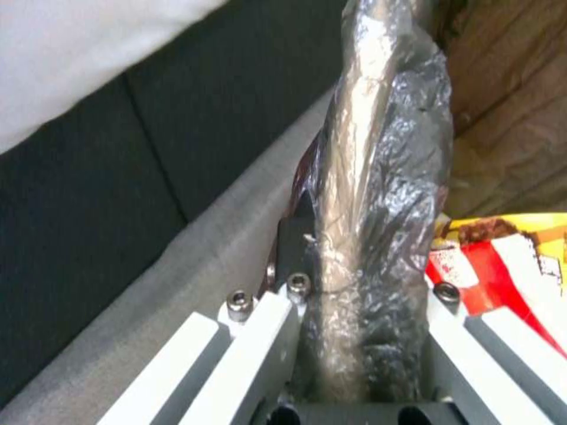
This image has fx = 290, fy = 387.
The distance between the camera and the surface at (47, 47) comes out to 13.8 centimeters.
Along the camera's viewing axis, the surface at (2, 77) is 13.1 centimeters out.
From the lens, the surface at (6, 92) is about 13.5 centimeters away.
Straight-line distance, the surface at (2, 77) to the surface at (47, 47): 2.1 centimeters.
